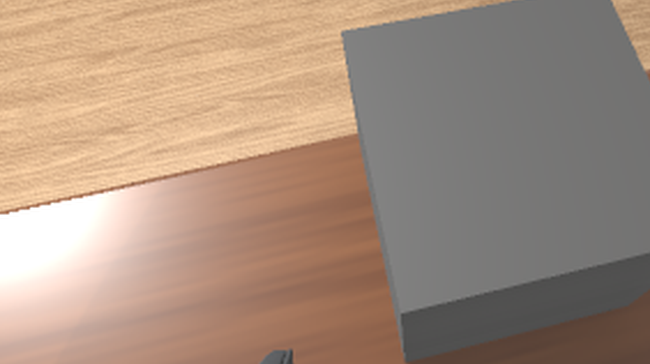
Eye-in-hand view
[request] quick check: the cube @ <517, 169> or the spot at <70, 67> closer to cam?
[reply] cube @ <517, 169>
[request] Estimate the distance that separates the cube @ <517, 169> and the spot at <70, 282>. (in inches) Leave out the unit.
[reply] 3.7
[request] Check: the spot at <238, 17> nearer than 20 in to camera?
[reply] no
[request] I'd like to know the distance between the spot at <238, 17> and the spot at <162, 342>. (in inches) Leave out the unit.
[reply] 44.8
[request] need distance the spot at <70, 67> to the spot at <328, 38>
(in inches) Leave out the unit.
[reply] 17.9
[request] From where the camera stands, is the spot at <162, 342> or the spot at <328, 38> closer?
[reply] spot at <162, 342>
